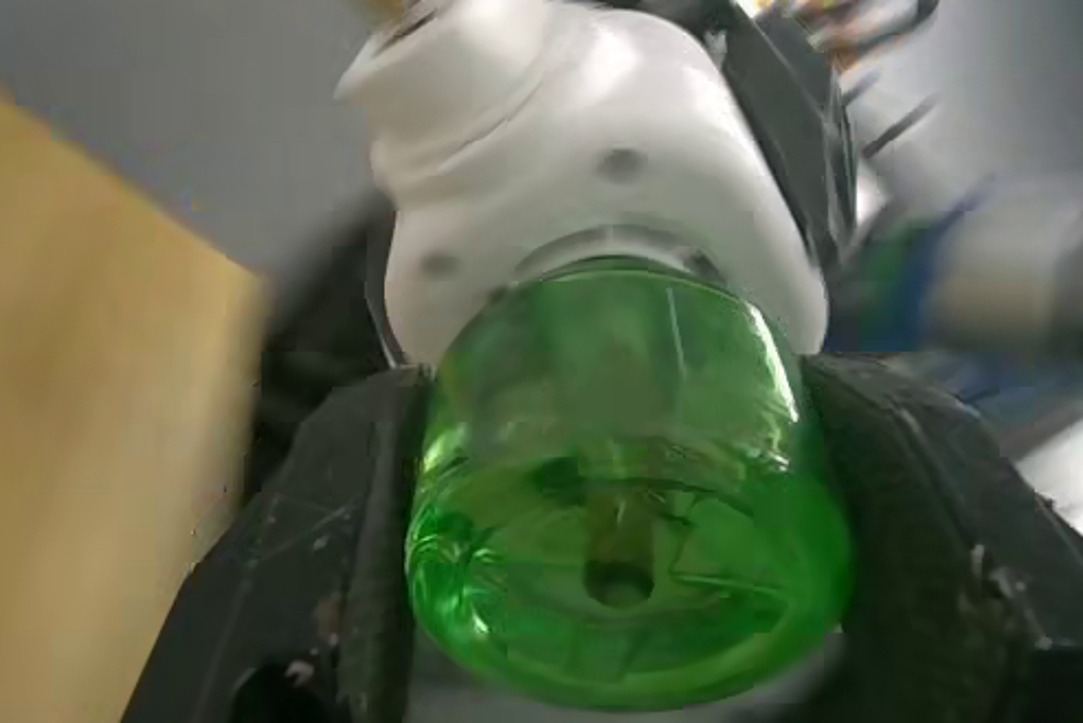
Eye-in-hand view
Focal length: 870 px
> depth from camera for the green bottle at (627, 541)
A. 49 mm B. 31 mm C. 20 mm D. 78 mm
D. 78 mm
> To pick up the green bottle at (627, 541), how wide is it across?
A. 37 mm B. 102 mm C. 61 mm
A. 37 mm
